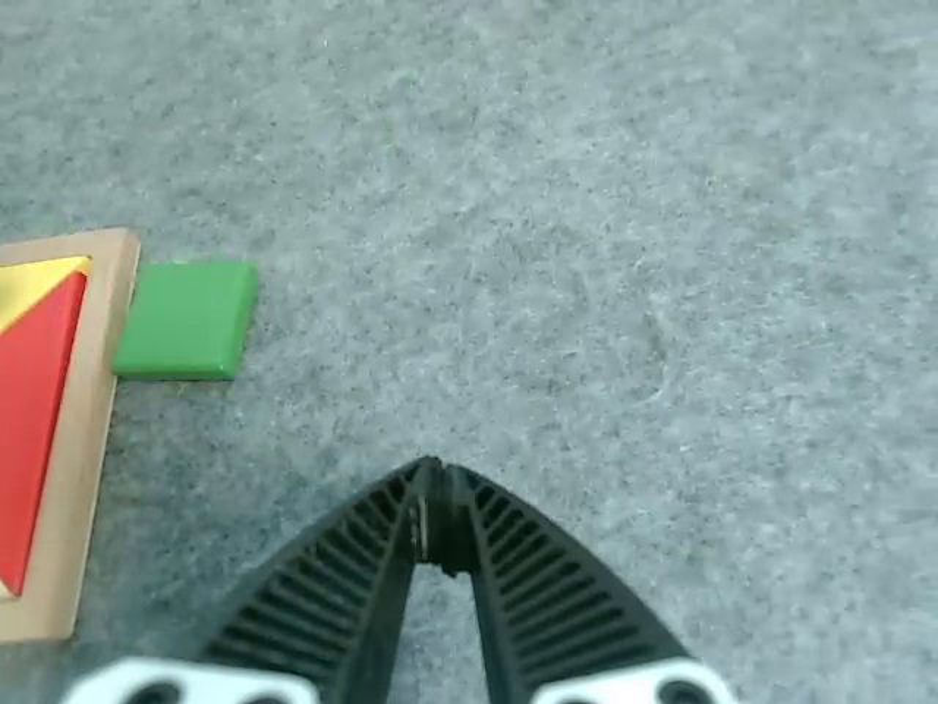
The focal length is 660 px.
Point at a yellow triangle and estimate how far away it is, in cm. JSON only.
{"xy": [24, 282], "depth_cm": 20.5}
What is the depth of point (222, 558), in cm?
16.9
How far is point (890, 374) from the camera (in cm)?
16.6
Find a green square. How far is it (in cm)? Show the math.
Position in the image: (191, 308)
Endpoints: (126, 320), (248, 320)
Apparent size = 248 − 126 = 122 px
Physical size ≈ 3.6 cm
Distance = focal length × physical size / apparent size = 660 × 3.6 / 122 = 19.5 cm
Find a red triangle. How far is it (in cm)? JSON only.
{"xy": [37, 341], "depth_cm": 19.4}
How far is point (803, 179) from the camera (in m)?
0.194
